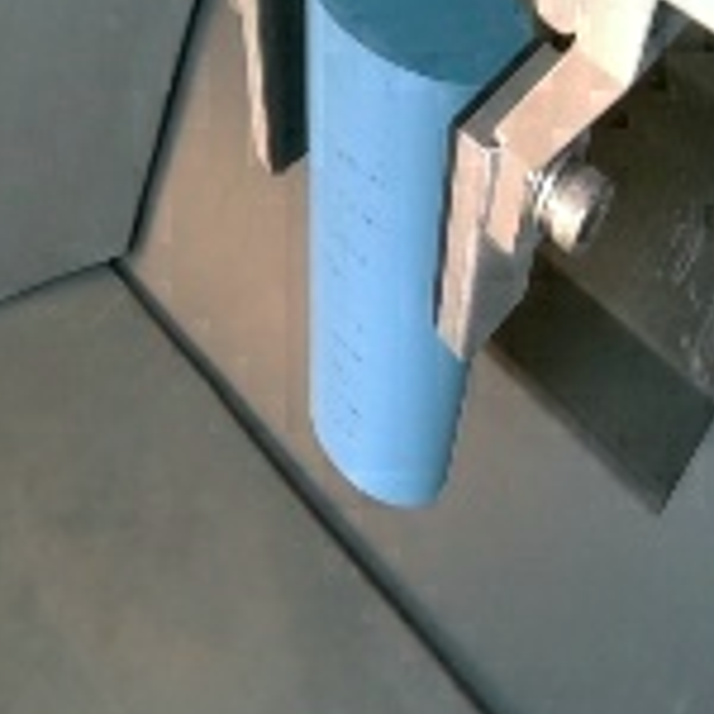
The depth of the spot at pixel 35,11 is 37.8 cm.
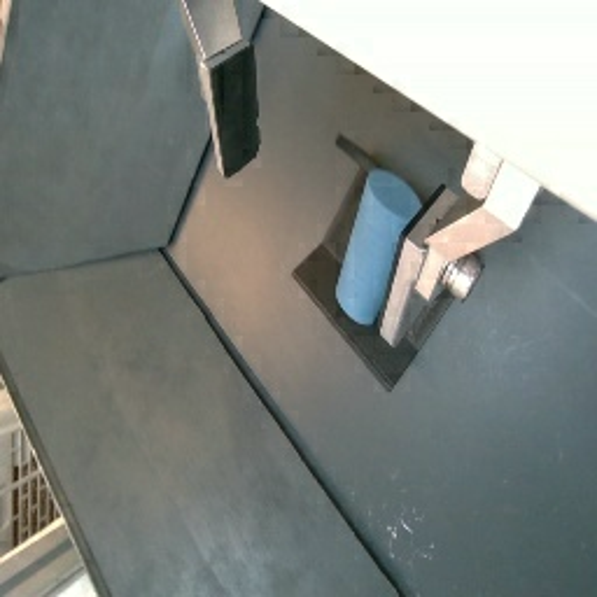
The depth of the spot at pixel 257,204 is 40.2 cm.
